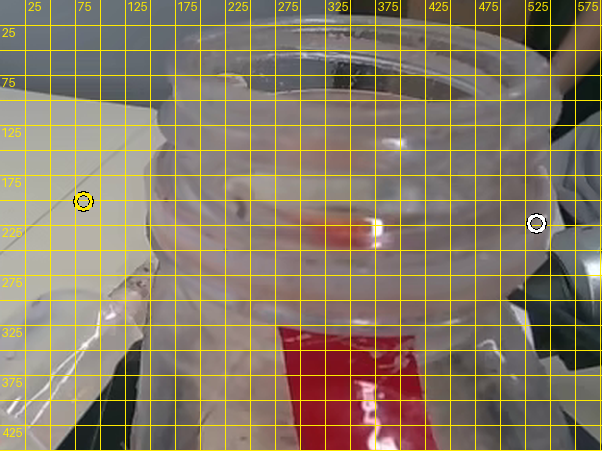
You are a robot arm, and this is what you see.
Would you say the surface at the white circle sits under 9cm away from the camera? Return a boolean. true
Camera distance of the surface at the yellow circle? 48.0cm
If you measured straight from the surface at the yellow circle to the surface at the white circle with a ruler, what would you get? 45.4cm
